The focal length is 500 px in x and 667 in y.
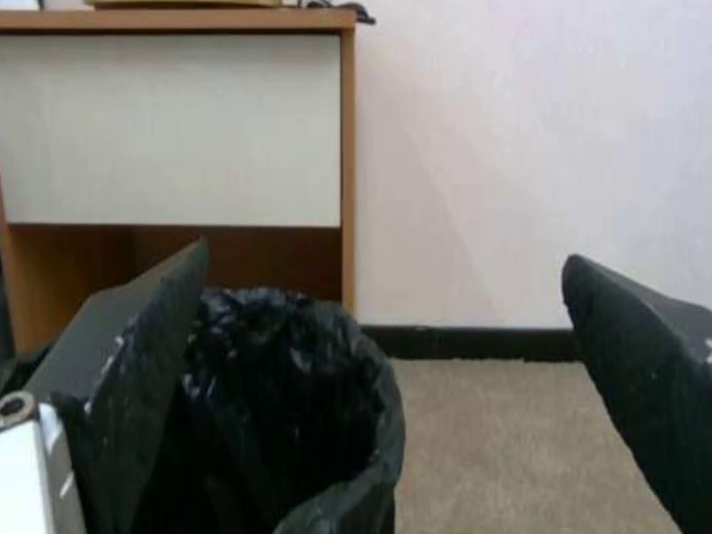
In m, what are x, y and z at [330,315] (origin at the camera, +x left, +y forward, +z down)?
(0.019, 0.366, 0.027)

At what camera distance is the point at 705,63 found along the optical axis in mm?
803

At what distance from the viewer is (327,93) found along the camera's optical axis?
49.3 centimetres

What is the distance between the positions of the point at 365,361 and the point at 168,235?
0.610 metres

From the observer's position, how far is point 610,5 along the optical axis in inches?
30.95

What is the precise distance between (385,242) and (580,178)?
337 millimetres

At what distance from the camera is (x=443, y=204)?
856mm

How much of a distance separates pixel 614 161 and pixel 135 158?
2.420ft

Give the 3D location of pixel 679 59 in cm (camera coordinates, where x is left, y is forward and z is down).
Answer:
(-51.6, 80.2, -24.7)

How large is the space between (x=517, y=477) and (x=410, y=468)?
14.2cm

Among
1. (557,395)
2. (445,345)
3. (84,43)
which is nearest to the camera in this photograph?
(84,43)

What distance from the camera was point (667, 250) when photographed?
871 millimetres

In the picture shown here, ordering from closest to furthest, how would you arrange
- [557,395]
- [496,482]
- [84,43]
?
[84,43]
[496,482]
[557,395]

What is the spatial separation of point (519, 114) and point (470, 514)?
482 mm

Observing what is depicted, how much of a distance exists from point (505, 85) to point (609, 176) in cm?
21.3

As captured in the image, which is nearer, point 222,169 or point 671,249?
point 222,169

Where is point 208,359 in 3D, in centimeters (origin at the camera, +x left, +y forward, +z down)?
(11.7, 39.0, 5.5)

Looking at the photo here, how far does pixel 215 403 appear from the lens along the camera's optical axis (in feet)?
1.291

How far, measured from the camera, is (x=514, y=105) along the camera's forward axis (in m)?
0.821

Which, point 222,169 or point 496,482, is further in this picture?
point 496,482

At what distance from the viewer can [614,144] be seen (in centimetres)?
83.3

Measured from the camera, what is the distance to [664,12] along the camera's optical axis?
78.7 cm

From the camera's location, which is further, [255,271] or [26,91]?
[255,271]
